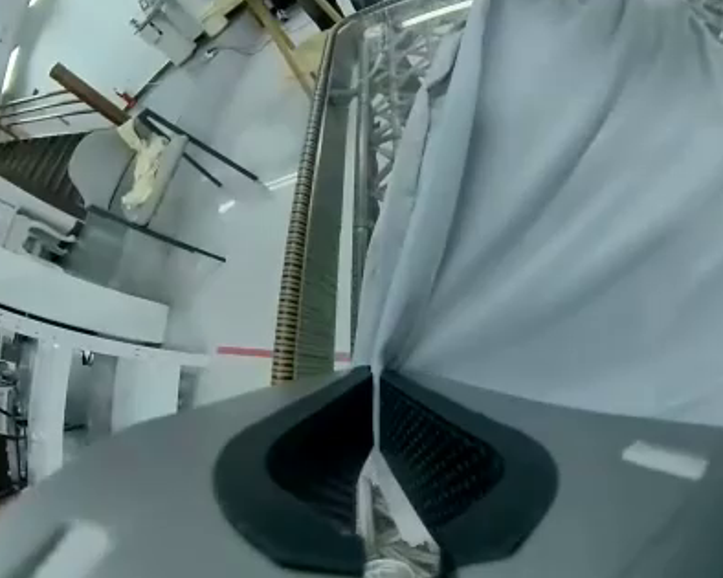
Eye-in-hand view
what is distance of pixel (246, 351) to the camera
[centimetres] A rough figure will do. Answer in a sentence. Seen from the camera, pixel (246, 351) lies at a depth of 117 cm.
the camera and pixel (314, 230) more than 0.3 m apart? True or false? false
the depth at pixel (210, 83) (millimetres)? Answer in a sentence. Pixel (210, 83) is at a depth of 2068 mm.
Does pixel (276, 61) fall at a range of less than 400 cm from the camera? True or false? true
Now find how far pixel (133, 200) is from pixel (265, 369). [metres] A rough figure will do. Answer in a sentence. Measured point to point, pixel (265, 369) and pixel (133, 200) are 0.90 m apart.
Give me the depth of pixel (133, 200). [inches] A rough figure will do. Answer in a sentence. Measured from the camera, pixel (133, 200) is 37 in away.
